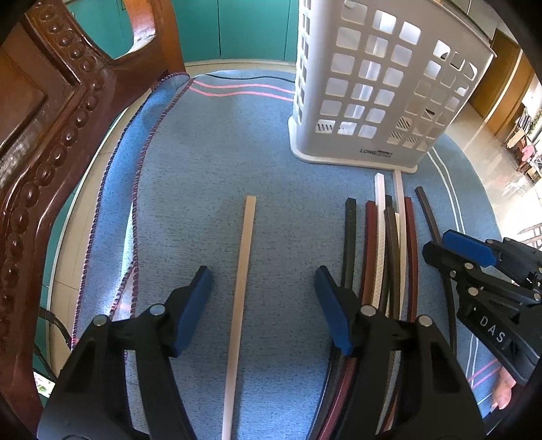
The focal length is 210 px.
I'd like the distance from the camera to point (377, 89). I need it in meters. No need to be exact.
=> 0.10 m
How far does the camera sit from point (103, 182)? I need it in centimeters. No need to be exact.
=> 13 cm
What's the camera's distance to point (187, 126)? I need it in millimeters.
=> 167 mm
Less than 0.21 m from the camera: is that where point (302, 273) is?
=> yes
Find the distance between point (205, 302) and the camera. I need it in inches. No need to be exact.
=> 4 in
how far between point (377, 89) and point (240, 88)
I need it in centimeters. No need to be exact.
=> 16 cm
